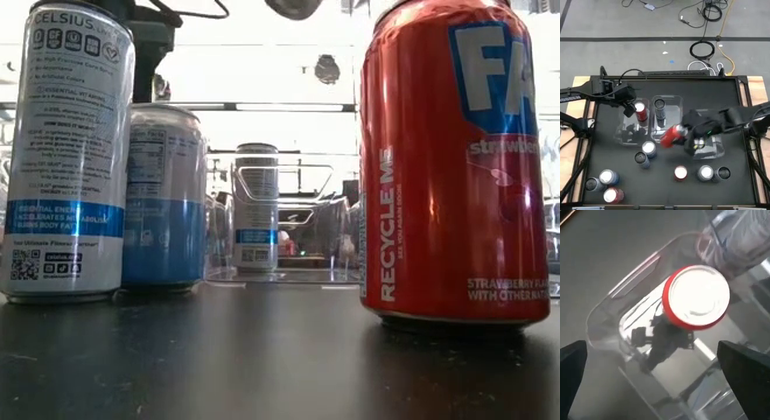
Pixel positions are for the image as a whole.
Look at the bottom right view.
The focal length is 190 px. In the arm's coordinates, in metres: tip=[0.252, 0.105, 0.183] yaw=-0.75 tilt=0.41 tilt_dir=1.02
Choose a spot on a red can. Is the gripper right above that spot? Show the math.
Red can: at (695, 297)
Spot straight below the gripper: (655, 336)
Gap right in the picture: about 0.036 m
Gap up in the picture: about 0.039 m
Picture right, in the arm's axes = (cos(yaw), sin(yaw)) = (cos(-0.75), sin(-0.75)) = (0.732, -0.682)
Picture up, in the arm's axes = (-sin(yaw), cos(yaw)) = (0.682, 0.732)
Move = gap right * picture right + gap up * picture up = 0.036 * (0.732, -0.682) + 0.039 * (0.682, 0.732) = (0.053, 0.004) m
New position = tip + move = (0.252, 0.105) + (0.053, 0.004) = (0.305, 0.109) m
Length of the move = sqrt(0.053^2 + 0.004^2) = 0.053 m
Lined up (within 0.02 m)? 0.053 >= 0.02, so no
